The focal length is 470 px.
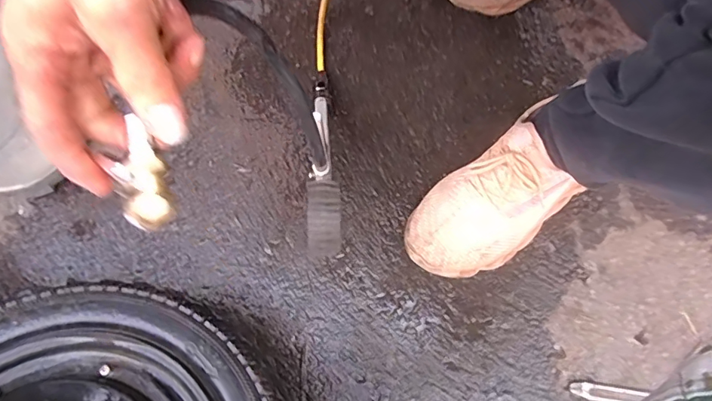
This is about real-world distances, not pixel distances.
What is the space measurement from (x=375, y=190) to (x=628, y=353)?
34.9 cm

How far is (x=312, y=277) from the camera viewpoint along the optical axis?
0.559 m

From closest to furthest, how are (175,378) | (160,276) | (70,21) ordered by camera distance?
(70,21) → (175,378) → (160,276)

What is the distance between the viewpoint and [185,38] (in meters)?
0.254

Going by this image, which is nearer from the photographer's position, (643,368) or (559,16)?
(643,368)

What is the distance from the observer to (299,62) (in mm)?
627

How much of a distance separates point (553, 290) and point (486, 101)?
256 mm

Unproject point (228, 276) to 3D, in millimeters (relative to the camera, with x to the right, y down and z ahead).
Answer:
(-150, 89, 553)

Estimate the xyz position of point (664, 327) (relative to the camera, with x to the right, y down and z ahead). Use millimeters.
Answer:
(363, 150, 554)

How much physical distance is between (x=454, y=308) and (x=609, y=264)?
0.656ft

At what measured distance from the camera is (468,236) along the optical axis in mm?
521

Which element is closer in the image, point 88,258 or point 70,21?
point 70,21

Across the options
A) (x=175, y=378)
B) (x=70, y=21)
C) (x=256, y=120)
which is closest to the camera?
(x=70, y=21)

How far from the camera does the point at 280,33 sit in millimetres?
642

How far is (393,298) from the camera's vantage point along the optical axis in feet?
1.815

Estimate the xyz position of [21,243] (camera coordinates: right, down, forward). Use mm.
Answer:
(-399, 52, 561)

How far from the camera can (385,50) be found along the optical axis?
0.639 metres

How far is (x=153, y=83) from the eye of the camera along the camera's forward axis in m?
0.227

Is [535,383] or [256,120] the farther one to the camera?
[256,120]

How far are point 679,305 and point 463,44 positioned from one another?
1.389 feet

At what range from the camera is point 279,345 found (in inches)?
21.17

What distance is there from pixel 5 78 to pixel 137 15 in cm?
33.2

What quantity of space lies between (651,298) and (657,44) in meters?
0.420
